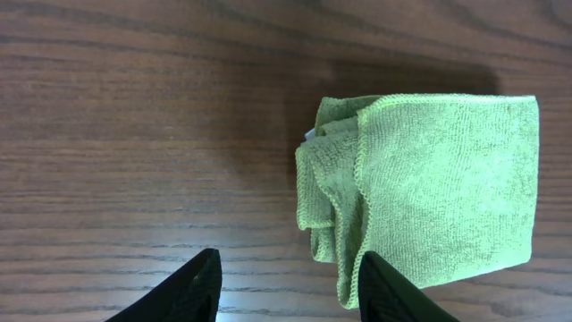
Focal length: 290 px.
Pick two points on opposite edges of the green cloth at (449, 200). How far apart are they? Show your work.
True size ≈ 15.0 cm
Edges: (298, 202), (535, 199)
Size in the image = √((535 - 298)² + (202 - 199)²) = 237 px
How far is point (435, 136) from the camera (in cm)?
16.4
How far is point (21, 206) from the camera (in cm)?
17.2
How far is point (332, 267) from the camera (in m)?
0.20
